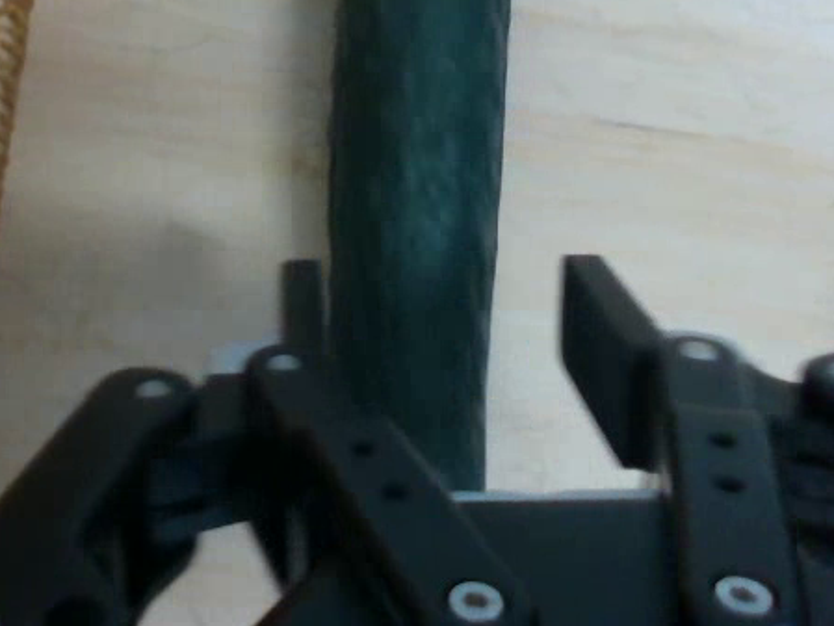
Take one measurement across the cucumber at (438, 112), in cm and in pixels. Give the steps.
Physical size ~ 3.5 cm
Edges: (333, 105), (501, 117)
Size in pixels = sqrt((501 - 333)**2 + (117 - 105)**2) = 168 px
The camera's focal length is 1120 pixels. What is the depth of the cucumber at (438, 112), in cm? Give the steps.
Depth = focal length * physical size / size in pixels = 1120 * 3.5 / 168 = 23.3 cm
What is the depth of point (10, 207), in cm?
26.0
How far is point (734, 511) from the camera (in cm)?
10.5
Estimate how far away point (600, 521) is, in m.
0.114
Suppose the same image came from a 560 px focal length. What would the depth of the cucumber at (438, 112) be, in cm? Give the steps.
Depth = focal length * physical size / size in pixels = 560 * 3.5 / 168 = 11.7 cm
